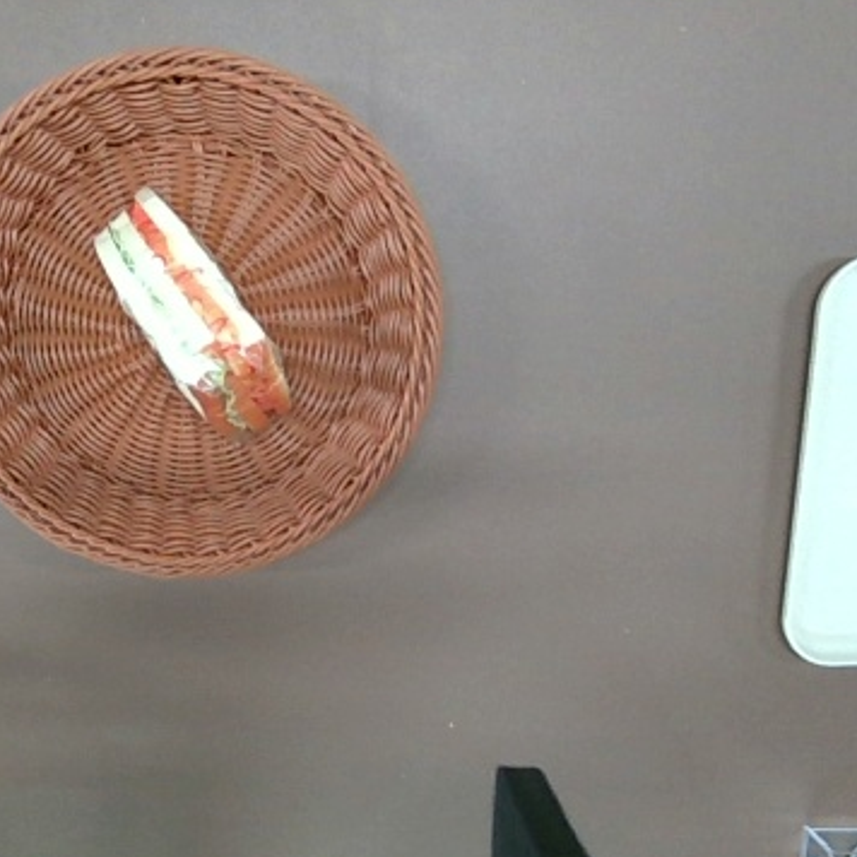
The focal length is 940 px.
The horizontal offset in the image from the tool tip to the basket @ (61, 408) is 5.1 in to the left.
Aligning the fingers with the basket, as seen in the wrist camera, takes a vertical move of 1.1 in up.
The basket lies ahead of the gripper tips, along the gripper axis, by 16.8 in.
